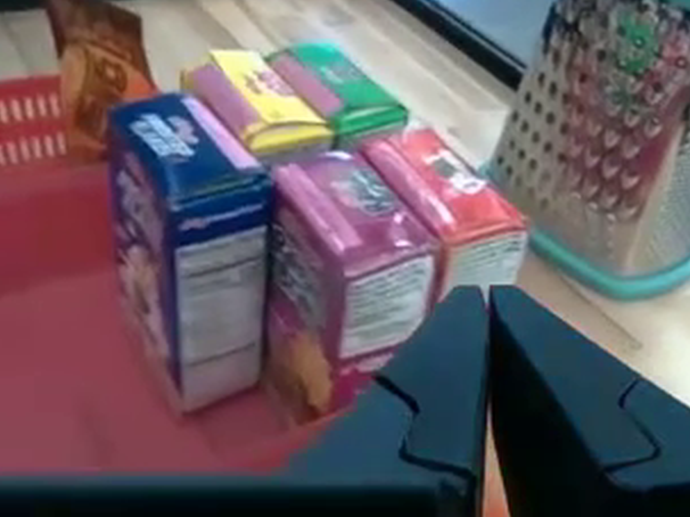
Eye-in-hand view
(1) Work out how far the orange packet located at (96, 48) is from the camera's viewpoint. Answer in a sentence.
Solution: It's about 0.418 meters away.
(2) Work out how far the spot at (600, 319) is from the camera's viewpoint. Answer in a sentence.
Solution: It's about 0.425 meters away.
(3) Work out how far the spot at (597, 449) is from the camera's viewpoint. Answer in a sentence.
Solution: It's about 0.061 meters away.
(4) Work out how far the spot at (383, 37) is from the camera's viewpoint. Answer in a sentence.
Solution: It's about 0.674 meters away.
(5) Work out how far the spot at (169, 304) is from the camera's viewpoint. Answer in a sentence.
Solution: It's about 0.307 meters away.
